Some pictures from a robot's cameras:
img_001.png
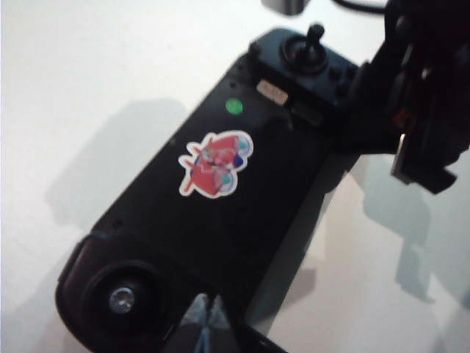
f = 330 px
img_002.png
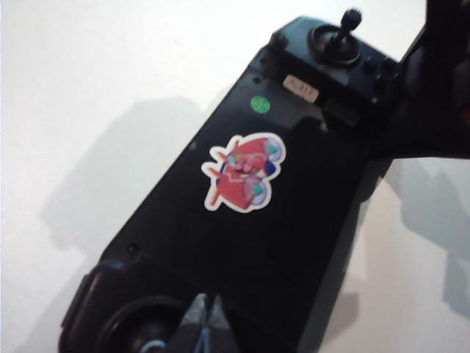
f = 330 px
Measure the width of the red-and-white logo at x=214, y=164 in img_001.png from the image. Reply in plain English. The breadth of the red-and-white logo at x=214, y=164 in img_001.png is about 35 mm.
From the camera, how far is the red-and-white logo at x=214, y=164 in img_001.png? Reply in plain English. The red-and-white logo at x=214, y=164 in img_001.png appears at a camera distance of 179 mm.
